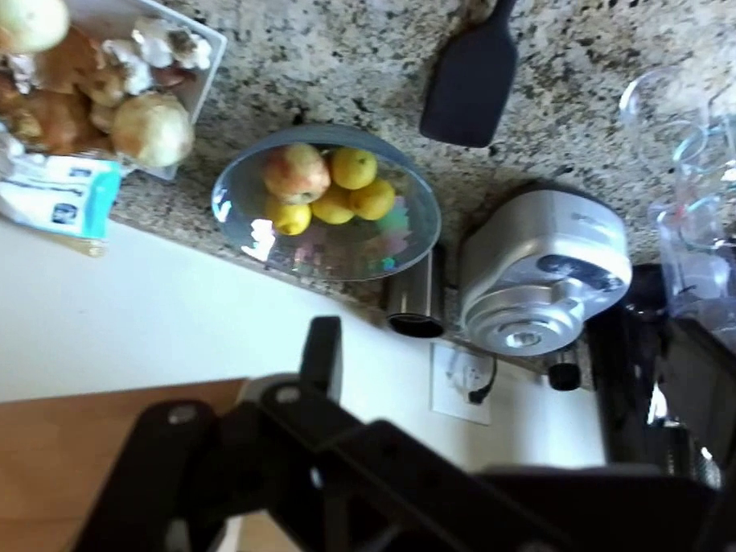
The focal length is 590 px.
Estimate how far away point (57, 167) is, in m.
0.677
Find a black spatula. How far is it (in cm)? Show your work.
Location: (471, 83)
Edges: (440, 58), (512, 82)
Apparent size = sqrt((512 - 440)^2 + (82 - 58)^2) = 76 px
Real size ≈ 8.8 cm
Depth = focal length * real size / apparent size = 590 * 8.8 / 76 = 68.3 cm
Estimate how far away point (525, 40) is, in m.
0.649
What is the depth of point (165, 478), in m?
0.091
